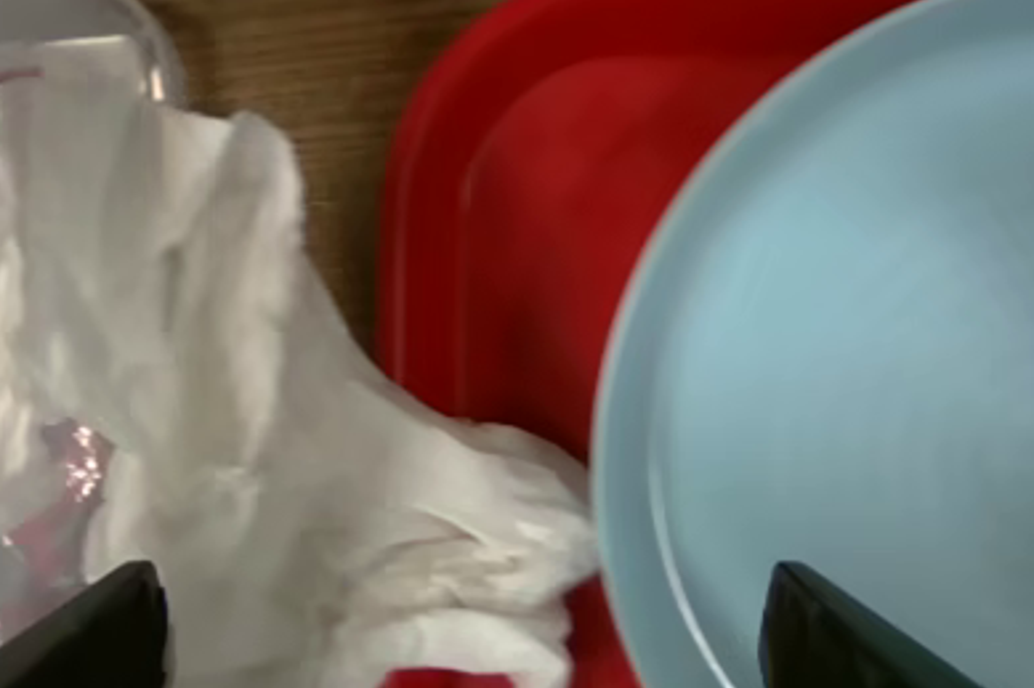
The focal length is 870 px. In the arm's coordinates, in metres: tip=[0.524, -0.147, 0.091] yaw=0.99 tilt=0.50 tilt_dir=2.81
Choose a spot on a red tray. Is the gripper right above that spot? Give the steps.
Red tray: at (591, 86)
Spot straight below the gripper: (512, 493)
Error right in the picture ≈ 0.014 m
Error up in the picture ≈ 0.082 m
Picture right, in the arm's axes = (cos(yaw), sin(yaw)) = (cos(0.99), sin(0.99)) = (0.549, 0.836)
Picture up, in the arm's axes = (-sin(yaw), cos(yaw)) = (-0.836, 0.549)
Move = error right · picture right + error up · picture up = 0.014 · (0.549, 0.836) + 0.082 · (-0.836, 0.549) = (-0.061, 0.057) m
Goal = tip + move = (0.524, -0.147) + (-0.061, 0.057) = (0.463, -0.090) m
Length of the move = √((-0.061)² + 0.057²) = 0.083 m
Lined up (within 0.02 m)? 0.083 ≥ 0.02, so no
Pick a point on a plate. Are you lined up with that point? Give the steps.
Plate: at (963, 375)
Spot straight below the gripper: (512, 493)
Error right in the picture ≈ 0.089 m
Error up in the picture ≈ 0.023 m
Picture right, in the arm's axes = (cos(yaw), sin(yaw)) = (cos(0.99), sin(0.99)) = (0.549, 0.836)
Picture up, in the arm's axes = (-sin(yaw), cos(yaw)) = (-0.836, 0.549)
Move = error right · picture right + error up · picture up = 0.089 · (0.549, 0.836) + 0.023 · (-0.836, 0.549) = (0.030, 0.087) m
Goal = tip + move = (0.524, -0.147) + (0.030, 0.087) = (0.554, -0.060) m
Length of the move = √(0.030² + 0.087²) = 0.092 m
Lined up (within 0.02 m)? 0.092 ≥ 0.02, so no
